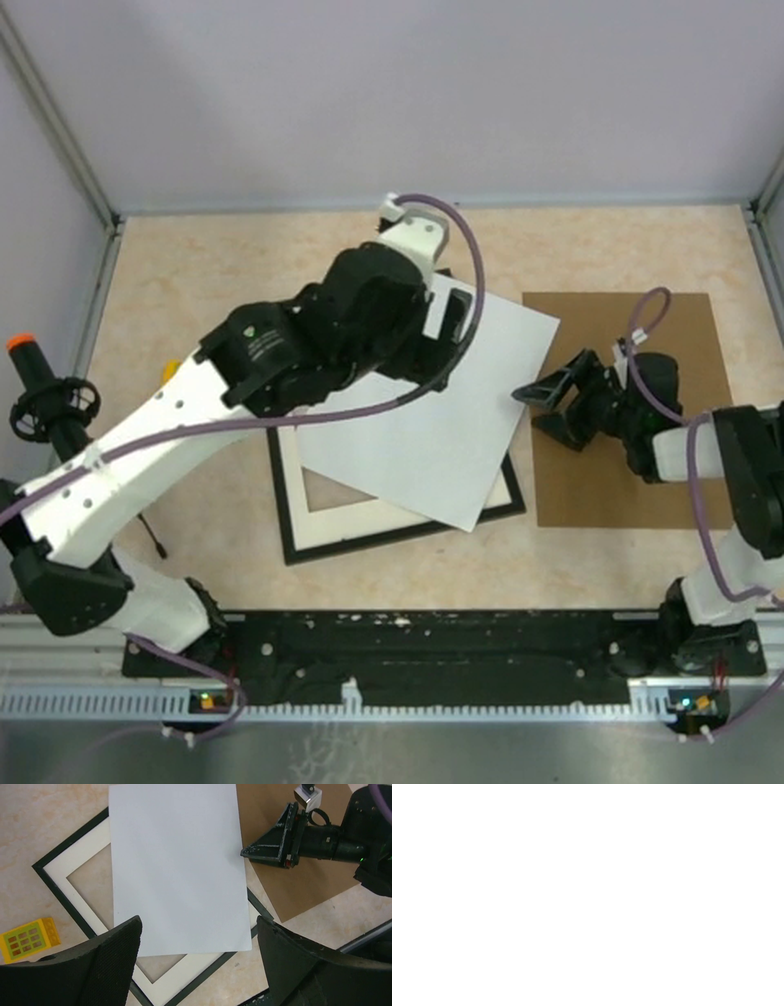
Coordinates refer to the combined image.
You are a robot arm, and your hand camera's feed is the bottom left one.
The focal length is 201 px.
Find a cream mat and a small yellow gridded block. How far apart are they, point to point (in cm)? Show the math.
Cream mat: at (88, 848), depth ≈ 45.6 cm
Small yellow gridded block: at (29, 938), depth ≈ 40.5 cm
Difference across the image ≈ 21.7 cm
Depth difference = 45.6 - 40.5 = 5.1 cm
Total distance = √(difference across the image² + depth difference²) = √(21.7² + 5.1²) = 22.3 cm
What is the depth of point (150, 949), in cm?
44.2
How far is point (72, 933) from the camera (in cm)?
44.1
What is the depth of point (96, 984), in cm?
8.4
